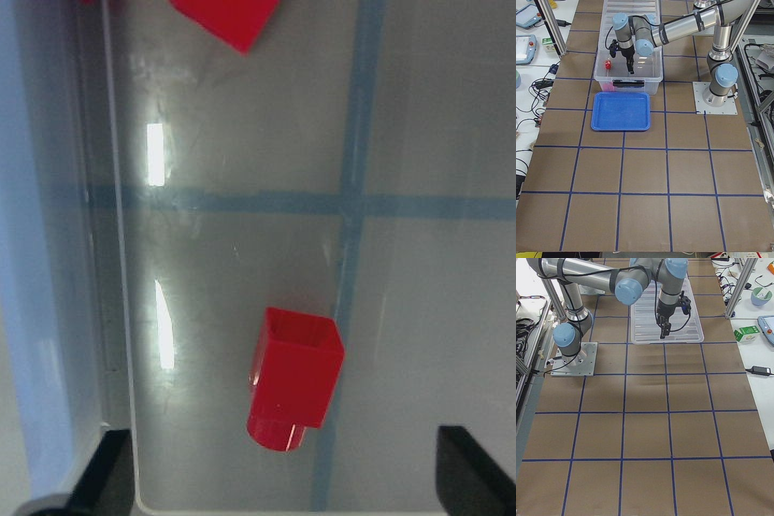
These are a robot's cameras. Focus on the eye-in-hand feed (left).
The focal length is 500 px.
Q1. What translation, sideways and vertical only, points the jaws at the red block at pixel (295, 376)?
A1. Approximately 8 mm right and 8 mm up.

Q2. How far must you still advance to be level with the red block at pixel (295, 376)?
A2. 37 mm from the fingertips.

